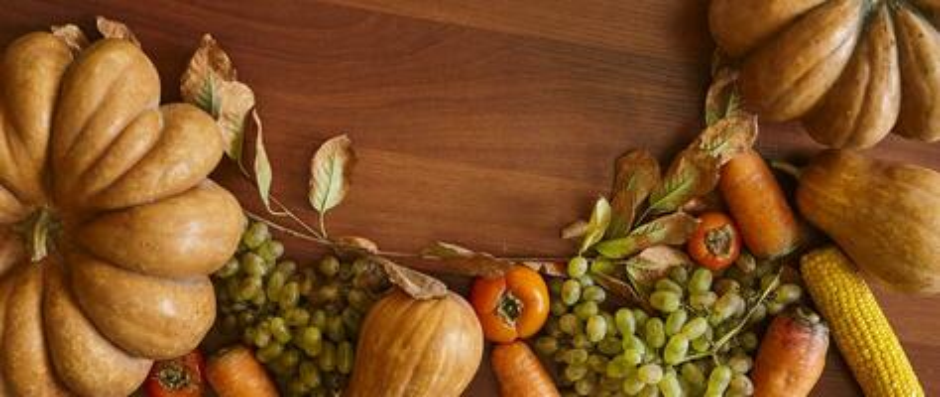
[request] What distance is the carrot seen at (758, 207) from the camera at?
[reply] roughly 138 cm
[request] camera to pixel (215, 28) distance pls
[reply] roughly 133 cm
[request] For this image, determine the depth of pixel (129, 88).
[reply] roughly 123 cm
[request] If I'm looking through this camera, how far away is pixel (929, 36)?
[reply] roughly 131 cm
